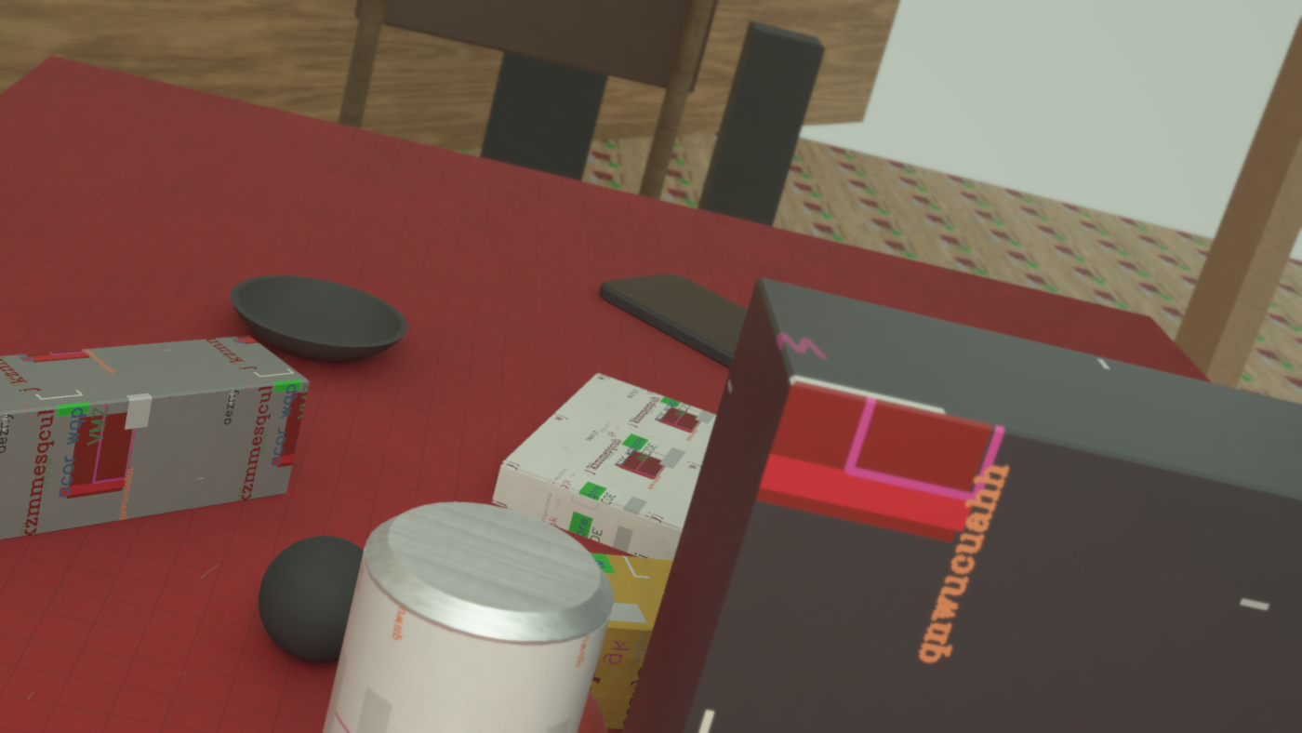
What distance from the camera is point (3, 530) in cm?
57.2

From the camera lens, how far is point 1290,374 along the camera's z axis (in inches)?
163.82

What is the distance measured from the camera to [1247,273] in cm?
335.5

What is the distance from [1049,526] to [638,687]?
11.8cm

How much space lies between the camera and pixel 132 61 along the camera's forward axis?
127.41 inches

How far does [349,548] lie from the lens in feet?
1.795

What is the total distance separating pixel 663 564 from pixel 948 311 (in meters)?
0.555

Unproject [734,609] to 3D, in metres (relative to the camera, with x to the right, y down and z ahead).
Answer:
(0.016, 0.047, 0.339)

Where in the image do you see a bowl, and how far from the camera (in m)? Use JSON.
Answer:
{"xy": [317, 317], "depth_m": 0.812}

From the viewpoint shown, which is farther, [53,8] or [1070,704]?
[53,8]

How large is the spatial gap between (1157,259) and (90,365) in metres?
4.637

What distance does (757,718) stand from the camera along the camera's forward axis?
348 mm

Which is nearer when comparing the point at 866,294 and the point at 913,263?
the point at 866,294

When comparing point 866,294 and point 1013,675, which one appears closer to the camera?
point 1013,675

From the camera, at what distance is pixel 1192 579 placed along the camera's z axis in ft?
1.121

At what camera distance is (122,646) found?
1.759ft

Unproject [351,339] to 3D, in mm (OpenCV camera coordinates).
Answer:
(-137, -13, 799)

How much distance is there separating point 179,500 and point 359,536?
0.065 metres
